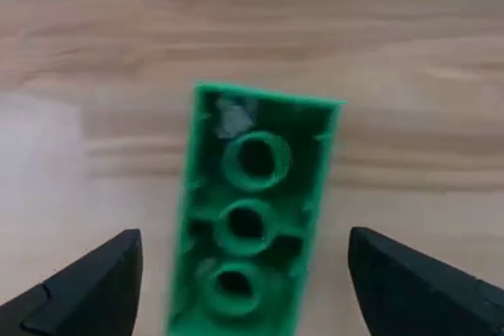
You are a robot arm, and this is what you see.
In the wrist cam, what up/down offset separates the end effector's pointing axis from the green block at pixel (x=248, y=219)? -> Up by 6 millimetres.
